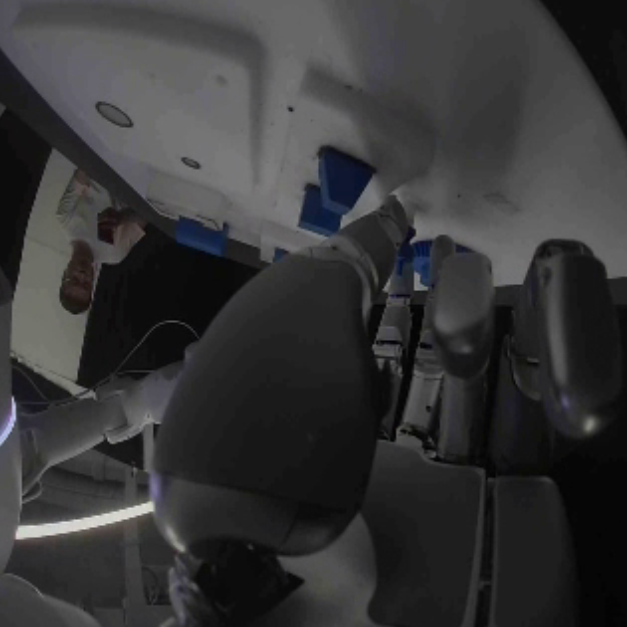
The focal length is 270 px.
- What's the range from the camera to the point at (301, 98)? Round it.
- 8 cm
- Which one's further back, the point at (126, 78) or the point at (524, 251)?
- The point at (524, 251)
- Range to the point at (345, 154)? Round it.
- 10 cm
